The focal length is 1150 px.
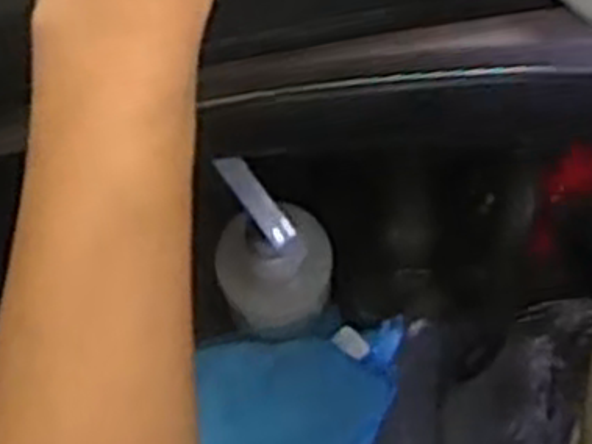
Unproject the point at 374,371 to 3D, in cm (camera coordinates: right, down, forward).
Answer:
(6.5, 12.3, 96.7)

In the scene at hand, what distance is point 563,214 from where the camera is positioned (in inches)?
39.46

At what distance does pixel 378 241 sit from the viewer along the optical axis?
0.85 metres

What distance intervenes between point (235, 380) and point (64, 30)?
63.3 cm

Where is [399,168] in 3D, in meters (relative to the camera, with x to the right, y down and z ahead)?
(0.075, -0.040, 0.833)

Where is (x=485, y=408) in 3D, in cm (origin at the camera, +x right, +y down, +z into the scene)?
(16.1, 15.7, 99.1)

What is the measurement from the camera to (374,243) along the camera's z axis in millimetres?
847

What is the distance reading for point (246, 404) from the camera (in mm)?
949

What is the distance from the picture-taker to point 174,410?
0.35 meters

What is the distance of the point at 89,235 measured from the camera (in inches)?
13.17

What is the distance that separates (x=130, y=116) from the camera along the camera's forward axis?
1.112 ft

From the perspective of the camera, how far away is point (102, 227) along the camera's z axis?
1.095 feet

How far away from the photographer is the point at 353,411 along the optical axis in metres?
0.96
